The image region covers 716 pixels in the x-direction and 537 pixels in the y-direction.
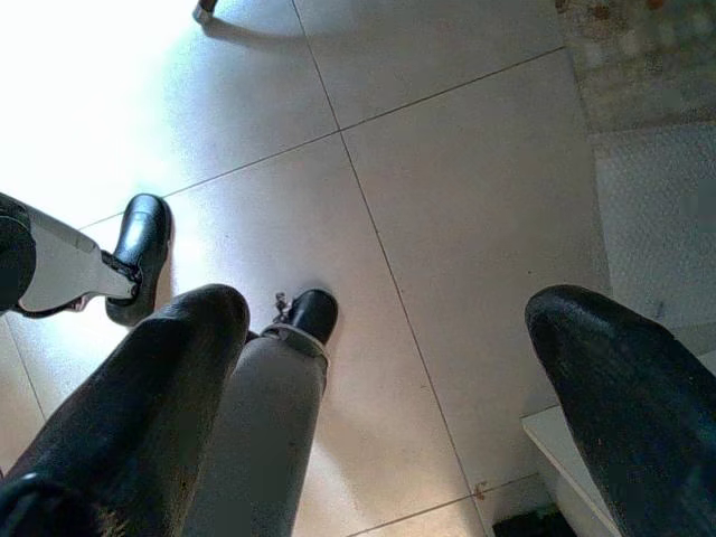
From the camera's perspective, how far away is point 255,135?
626 millimetres

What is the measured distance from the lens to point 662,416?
0.06m

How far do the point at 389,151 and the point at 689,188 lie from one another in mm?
416

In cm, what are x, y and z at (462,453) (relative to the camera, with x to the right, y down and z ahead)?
(15.8, 28.2, 66.6)

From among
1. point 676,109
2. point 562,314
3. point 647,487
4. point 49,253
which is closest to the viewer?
point 647,487

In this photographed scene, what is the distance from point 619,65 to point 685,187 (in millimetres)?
190

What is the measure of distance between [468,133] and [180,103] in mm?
398

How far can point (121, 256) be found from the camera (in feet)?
2.01

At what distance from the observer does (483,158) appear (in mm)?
623

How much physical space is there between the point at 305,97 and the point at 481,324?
401 mm

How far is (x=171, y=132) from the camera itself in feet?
2.06

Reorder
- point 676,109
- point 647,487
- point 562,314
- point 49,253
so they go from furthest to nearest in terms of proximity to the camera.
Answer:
point 676,109
point 49,253
point 562,314
point 647,487

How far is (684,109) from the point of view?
0.61 m

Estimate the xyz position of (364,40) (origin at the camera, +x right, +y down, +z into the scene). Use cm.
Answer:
(1.2, -29.9, 61.0)

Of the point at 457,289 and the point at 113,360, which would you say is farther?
the point at 457,289

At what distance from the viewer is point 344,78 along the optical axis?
2.020 feet

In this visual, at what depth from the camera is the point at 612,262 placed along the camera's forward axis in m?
0.63

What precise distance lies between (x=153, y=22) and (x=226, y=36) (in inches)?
3.94

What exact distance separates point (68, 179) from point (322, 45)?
1.325 ft

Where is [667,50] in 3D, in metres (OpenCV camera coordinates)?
(0.422, -0.287, 0.611)

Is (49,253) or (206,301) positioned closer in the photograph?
(206,301)

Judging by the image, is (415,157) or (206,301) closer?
(206,301)

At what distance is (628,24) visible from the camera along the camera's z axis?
60.9cm
